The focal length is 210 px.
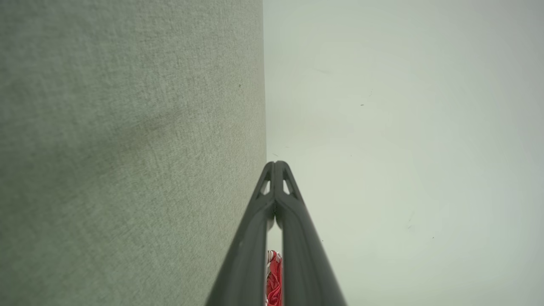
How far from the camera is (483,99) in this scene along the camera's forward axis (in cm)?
38.2

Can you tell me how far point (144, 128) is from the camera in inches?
4.24

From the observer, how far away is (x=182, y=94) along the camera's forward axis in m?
0.133

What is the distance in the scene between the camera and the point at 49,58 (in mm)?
67

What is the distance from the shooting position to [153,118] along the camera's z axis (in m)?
0.112

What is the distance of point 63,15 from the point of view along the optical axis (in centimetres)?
6.8

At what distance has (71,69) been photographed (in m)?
0.076

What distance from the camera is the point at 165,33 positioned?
11.3cm
